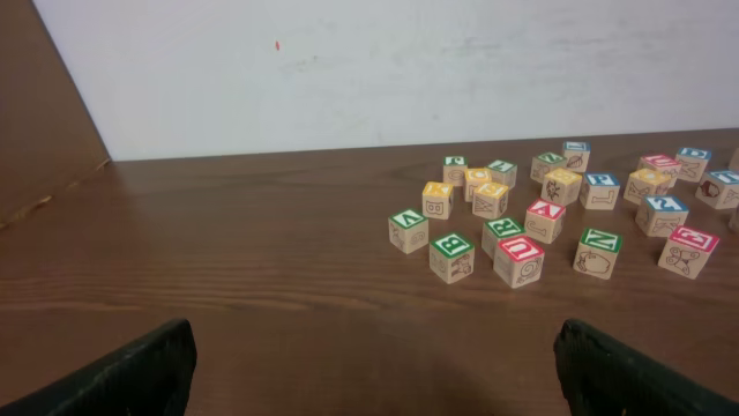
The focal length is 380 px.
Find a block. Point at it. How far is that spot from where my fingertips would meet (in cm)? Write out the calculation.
Where the fingertips would meet: at (368, 341), depth ≈ 9.5 cm
Block: at (691, 244), depth ≈ 30.8 cm
Ahead = object depth - fingertip depth = 30.8 - 9.5 = 21.3 cm
Right of the fingertips ≈ 26.6 cm
Down from the fingertips ≈ -0.4 cm
Straight-line distance = √(ahead² + right² + down²) = √(21.3² + 26.6² + (-0.4)²) = 34.1 cm
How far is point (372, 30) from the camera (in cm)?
53.1
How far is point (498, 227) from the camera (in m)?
0.353
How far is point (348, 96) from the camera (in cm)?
58.3
